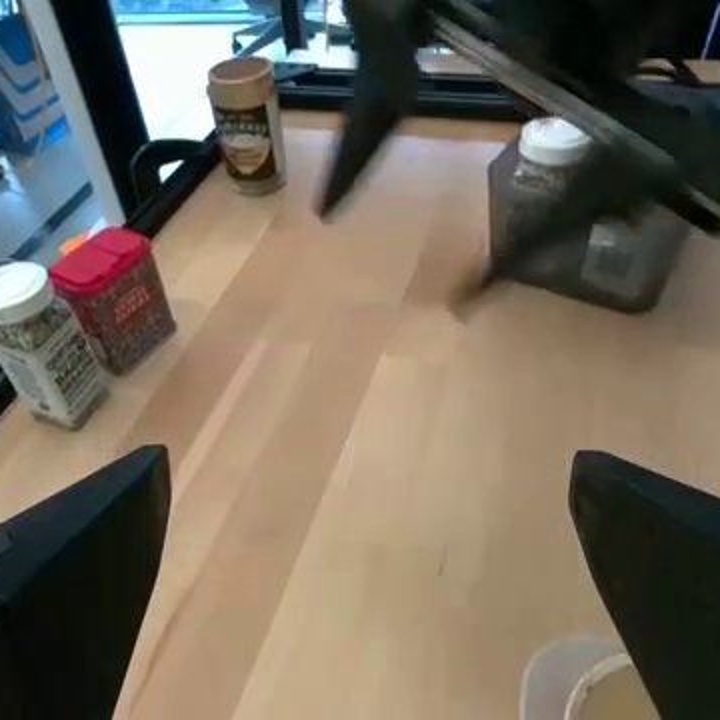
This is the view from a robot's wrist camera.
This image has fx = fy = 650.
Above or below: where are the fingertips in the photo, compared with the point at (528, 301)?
below

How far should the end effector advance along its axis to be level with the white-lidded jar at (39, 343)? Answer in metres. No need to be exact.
0.27 m

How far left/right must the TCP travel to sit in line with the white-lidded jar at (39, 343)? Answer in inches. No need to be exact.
left: 7 in

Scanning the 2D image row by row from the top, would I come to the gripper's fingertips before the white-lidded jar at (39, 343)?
no

